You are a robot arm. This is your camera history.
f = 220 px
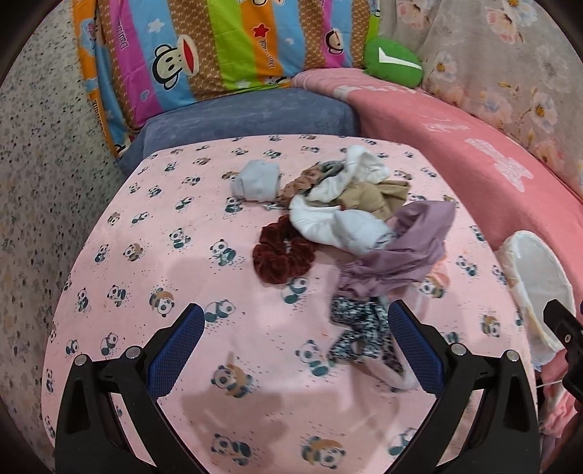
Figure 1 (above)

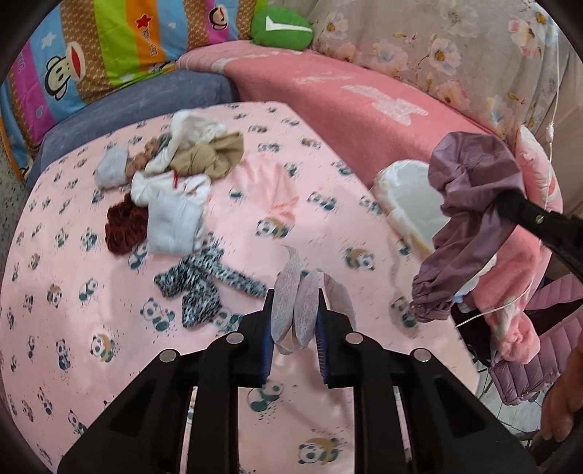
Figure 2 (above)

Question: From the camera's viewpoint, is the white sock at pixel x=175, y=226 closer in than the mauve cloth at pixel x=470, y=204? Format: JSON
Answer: {"result": false}

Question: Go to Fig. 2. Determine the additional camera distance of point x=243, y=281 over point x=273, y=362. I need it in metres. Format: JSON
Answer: {"result_m": 0.030}

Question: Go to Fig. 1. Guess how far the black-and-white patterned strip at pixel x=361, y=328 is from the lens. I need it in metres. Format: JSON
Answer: {"result_m": 0.177}

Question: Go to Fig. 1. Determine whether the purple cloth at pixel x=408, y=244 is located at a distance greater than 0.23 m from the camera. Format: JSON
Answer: {"result": false}

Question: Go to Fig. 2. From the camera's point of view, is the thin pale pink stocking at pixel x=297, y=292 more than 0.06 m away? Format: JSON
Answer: {"result": true}

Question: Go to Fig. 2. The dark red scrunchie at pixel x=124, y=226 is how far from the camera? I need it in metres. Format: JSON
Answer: {"result_m": 0.192}

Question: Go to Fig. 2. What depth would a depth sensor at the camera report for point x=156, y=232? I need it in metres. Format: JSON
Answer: {"result_m": 0.178}

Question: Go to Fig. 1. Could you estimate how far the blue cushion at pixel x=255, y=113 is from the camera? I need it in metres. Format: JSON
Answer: {"result_m": 0.599}

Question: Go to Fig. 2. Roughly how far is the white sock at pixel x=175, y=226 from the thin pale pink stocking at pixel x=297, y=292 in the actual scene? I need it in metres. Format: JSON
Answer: {"result_m": 0.139}

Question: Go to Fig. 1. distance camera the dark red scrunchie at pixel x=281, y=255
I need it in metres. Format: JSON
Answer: {"result_m": 0.216}

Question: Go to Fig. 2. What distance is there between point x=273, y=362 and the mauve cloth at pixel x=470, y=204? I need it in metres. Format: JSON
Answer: {"result_m": 0.194}

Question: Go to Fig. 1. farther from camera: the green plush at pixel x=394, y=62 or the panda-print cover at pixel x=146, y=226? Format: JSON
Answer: {"result": "green plush"}

